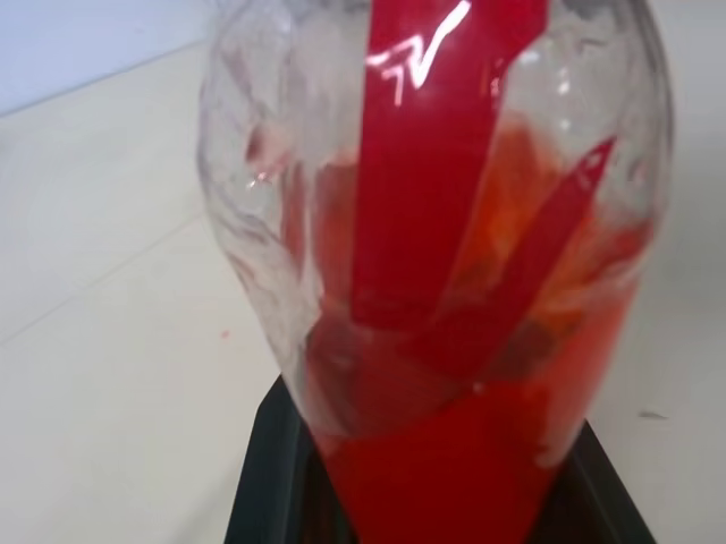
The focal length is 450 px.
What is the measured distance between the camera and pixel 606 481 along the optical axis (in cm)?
6.3

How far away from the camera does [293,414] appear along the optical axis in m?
0.067

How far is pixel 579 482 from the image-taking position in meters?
0.064

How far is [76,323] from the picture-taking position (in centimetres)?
22.0

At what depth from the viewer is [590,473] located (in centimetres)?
6.4
